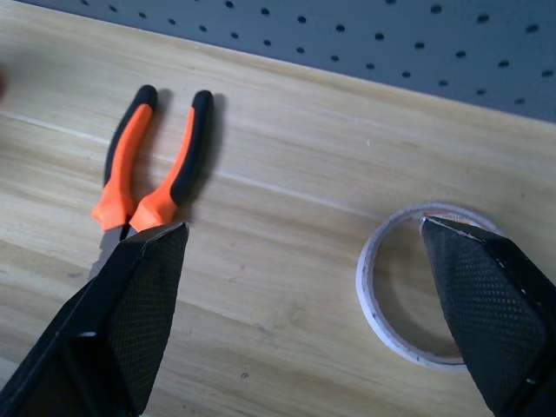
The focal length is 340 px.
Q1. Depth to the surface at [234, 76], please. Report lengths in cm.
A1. 25.2cm

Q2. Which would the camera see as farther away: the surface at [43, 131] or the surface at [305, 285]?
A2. The surface at [43, 131]

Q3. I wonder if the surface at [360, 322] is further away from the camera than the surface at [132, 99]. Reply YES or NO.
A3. NO

